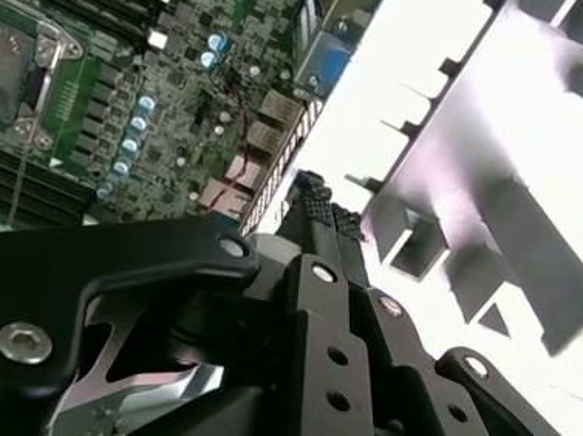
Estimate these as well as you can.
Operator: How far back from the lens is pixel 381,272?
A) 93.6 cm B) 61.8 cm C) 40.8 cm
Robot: C) 40.8 cm
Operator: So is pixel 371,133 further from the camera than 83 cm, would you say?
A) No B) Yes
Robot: A) No
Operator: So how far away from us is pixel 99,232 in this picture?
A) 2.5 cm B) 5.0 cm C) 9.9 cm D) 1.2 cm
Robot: C) 9.9 cm
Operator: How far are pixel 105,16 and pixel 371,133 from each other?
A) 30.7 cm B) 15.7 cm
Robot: B) 15.7 cm
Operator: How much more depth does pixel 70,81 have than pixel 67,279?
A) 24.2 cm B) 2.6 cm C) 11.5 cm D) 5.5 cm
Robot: A) 24.2 cm
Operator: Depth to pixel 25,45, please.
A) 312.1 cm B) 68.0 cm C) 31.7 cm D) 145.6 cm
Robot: C) 31.7 cm
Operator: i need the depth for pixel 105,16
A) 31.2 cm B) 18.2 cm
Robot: A) 31.2 cm
